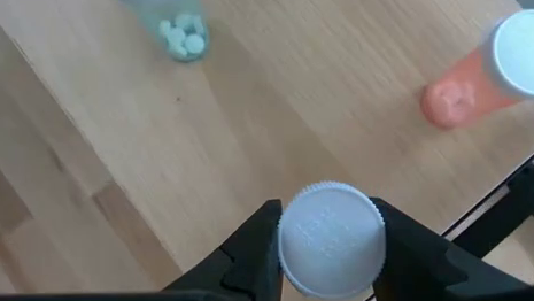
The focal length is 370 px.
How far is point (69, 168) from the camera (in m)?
0.31
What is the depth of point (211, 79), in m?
0.17
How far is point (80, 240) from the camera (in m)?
0.30
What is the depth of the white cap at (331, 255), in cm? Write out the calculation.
Real size ≈ 2.6 cm
Edges: (331, 182), (331, 299)
Size in the image = 299 − 182 = 117 px
Distance = focal length × real size ÷ size in the image = 370 × 2.6 ÷ 117 = 8.2 cm
